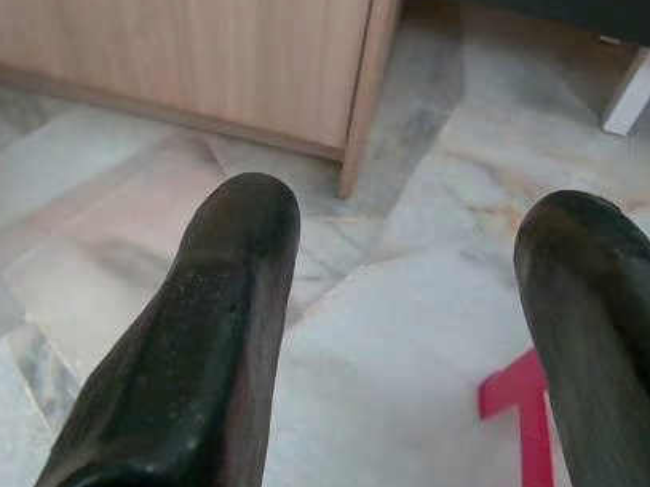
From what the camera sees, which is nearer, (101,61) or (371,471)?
(371,471)

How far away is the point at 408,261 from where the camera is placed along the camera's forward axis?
2.600 feet

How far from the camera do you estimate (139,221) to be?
78.7cm

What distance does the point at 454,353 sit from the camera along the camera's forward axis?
0.729 metres

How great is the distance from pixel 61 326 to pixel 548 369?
0.680 m

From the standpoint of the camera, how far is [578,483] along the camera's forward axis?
0.085 metres

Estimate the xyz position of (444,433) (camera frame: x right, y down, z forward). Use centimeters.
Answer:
(12.3, 19.3, 67.6)

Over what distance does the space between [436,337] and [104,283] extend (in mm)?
370

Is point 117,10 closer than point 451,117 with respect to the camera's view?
Yes

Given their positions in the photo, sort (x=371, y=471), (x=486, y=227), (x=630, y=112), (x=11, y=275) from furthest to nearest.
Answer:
1. (x=630, y=112)
2. (x=486, y=227)
3. (x=11, y=275)
4. (x=371, y=471)

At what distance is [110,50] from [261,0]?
203 millimetres

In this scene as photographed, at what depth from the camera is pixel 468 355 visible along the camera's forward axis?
729mm

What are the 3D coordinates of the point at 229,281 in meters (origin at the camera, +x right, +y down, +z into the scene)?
(-0.010, 0.004, 0.071)

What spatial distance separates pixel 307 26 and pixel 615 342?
0.614 metres

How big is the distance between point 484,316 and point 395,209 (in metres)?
0.177

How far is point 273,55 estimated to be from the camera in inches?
26.67

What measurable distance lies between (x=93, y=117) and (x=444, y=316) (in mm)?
521

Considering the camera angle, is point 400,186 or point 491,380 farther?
point 400,186

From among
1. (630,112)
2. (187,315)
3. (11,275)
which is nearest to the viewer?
(187,315)

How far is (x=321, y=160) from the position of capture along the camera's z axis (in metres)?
0.868

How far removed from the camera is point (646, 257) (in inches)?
3.02

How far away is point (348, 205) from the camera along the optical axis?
83.1 centimetres

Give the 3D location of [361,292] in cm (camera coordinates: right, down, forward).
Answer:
(4.4, 5.7, 76.1)
